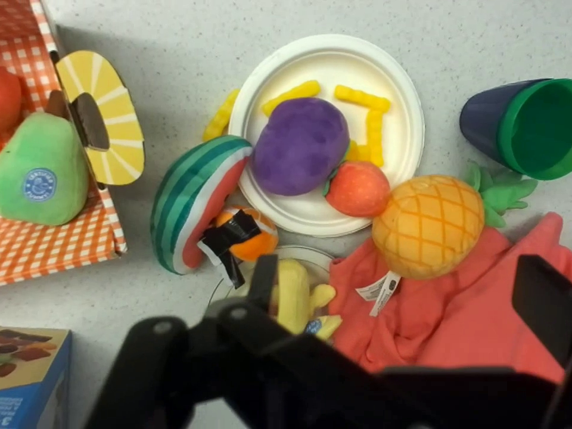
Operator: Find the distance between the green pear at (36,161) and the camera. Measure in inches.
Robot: 12.0 inches
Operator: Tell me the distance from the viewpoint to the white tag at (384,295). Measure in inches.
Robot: 15.0 inches
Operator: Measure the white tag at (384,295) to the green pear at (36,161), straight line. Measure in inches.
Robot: 11.3 inches
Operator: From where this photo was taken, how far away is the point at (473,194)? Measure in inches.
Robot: 14.4 inches
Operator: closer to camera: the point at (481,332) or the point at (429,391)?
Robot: the point at (429,391)
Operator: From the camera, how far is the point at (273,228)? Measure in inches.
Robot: 14.7 inches
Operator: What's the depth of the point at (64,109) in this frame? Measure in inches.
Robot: 12.6 inches
